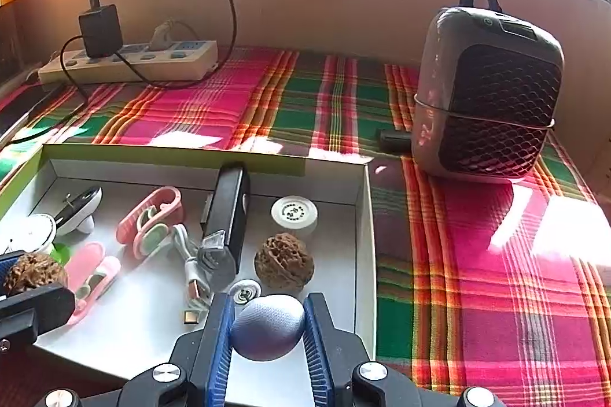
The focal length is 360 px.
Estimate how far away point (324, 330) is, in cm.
9.5
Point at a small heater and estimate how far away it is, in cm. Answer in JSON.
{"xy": [490, 78], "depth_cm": 18.4}
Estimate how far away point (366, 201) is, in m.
0.192
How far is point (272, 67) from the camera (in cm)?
40.2
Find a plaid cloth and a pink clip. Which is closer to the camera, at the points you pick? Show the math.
Plaid cloth: pixel (477, 306), depth ~ 17.7 cm
Pink clip: pixel (165, 201), depth ~ 22.0 cm
Comparison: 17.7 < 22.0
Closer to the camera: plaid cloth
